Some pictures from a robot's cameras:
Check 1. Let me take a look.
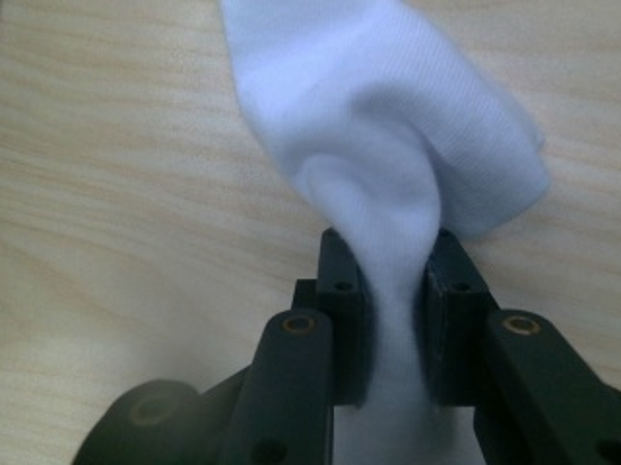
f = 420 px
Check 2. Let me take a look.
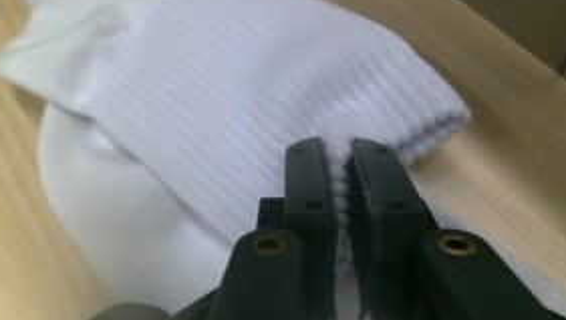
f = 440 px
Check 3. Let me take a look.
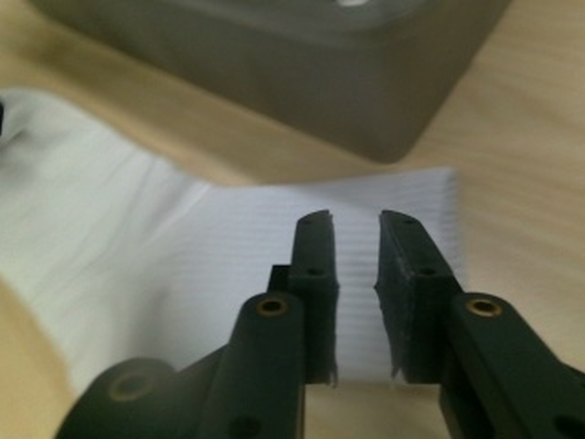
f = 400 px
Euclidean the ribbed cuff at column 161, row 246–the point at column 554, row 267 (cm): 15.2
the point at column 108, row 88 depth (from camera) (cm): 23.2
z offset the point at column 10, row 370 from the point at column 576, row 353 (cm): 5.5
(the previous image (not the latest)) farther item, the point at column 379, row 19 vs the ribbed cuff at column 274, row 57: point at column 379, row 19
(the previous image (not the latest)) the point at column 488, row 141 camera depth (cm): 11.9
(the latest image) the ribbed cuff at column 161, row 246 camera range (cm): 17.5
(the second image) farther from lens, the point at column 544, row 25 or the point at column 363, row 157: point at column 544, row 25
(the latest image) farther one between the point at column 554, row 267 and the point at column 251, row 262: point at column 251, row 262
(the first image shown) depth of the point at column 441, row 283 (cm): 7.4
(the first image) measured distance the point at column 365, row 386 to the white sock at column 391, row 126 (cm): 5.4
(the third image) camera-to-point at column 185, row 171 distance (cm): 19.0
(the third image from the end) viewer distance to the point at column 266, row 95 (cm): 8.5
